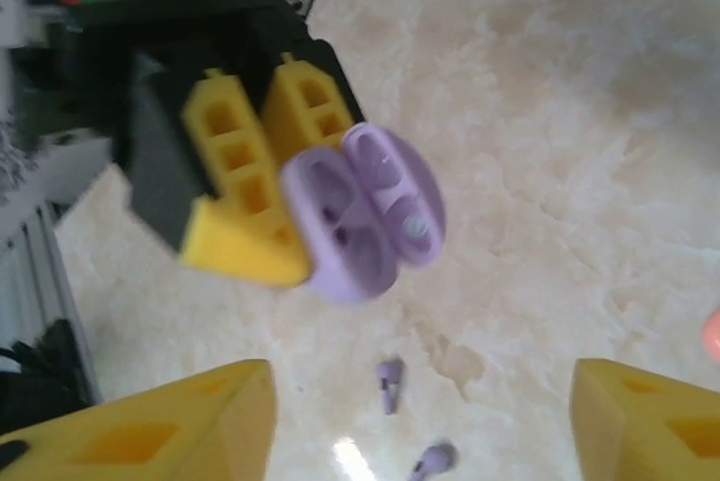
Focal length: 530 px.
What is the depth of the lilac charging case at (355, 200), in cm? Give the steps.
Actual size ≈ 4.4 cm
Edges: (329, 147), (395, 279)
Size in the image = √((395 − 329)² + (279 − 147)²) = 148 px
Distance from the camera = focal length × actual size ÷ size in the image = 530 × 4.4 ÷ 148 = 15.8 cm
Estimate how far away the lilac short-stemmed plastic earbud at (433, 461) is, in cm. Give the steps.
Actual size ≈ 3.0 cm
Edges: (411, 475), (454, 449)
Size in the image = √((454 − 411)² + (475 − 449)²) = 50 px
Distance from the camera = focal length × actual size ÷ size in the image = 530 × 3.0 ÷ 50 = 31.8 cm
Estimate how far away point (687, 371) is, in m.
0.278
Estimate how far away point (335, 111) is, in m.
0.176
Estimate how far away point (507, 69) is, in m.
0.418
